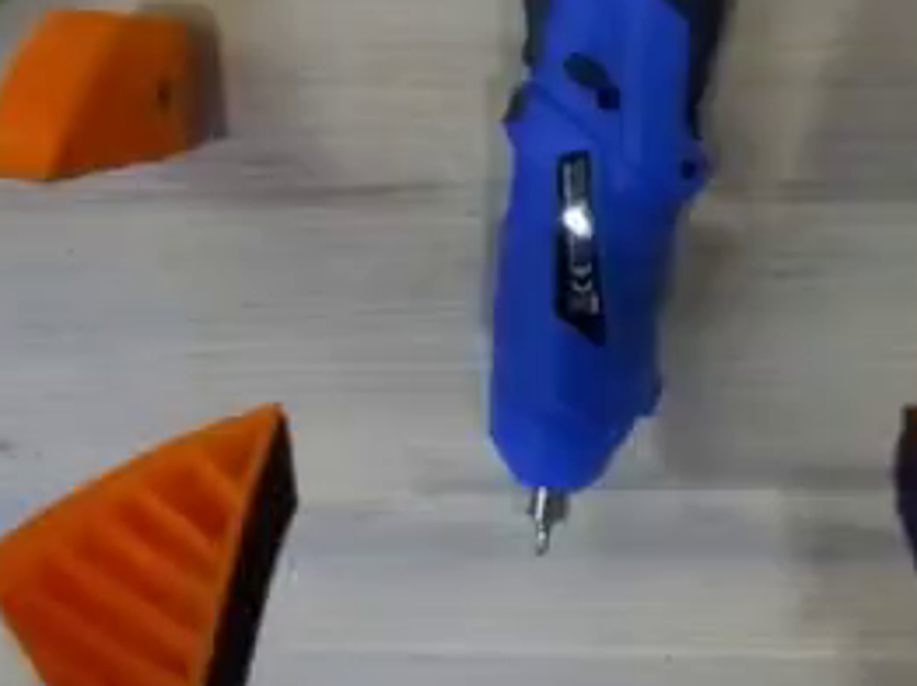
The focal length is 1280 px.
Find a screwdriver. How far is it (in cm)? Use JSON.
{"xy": [596, 138], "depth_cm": 33.1}
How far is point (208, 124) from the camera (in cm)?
37.8
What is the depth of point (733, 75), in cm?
36.4
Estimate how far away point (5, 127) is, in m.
0.300
